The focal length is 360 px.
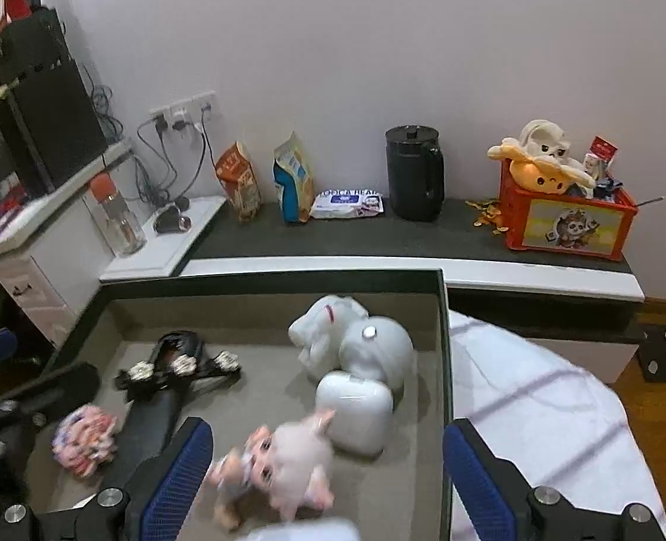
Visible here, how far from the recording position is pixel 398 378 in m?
0.193

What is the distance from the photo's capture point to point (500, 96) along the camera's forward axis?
2.557ft

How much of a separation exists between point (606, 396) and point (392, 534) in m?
0.176

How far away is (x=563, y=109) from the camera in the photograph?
74.3cm

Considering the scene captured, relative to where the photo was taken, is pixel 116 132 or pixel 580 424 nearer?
pixel 580 424

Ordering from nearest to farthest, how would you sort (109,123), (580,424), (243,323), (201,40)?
1. (580,424)
2. (243,323)
3. (201,40)
4. (109,123)

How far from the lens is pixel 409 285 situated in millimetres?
225

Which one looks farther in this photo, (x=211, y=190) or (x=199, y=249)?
(x=211, y=190)

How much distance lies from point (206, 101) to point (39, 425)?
1049 mm

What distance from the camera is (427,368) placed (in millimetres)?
223

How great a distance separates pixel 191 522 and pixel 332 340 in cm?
13.9

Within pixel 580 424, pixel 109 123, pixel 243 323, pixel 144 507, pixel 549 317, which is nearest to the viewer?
pixel 144 507

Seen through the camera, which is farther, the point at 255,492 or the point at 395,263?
the point at 395,263

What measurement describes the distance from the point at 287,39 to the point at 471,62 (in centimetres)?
45.3

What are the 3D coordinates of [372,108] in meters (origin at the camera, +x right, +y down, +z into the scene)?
(0.104, -0.430, 0.885)

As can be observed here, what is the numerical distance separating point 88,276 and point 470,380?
1.058 meters

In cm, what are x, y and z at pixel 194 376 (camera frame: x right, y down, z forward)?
(-9.4, 6.9, 22.4)

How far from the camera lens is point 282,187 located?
939mm

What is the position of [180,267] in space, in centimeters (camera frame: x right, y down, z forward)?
(-40.5, -1.7, 91.0)

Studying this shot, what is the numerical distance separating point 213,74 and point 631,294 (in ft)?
3.930

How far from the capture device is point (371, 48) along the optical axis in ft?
2.565

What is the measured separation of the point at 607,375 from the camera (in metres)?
0.765

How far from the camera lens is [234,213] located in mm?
1096
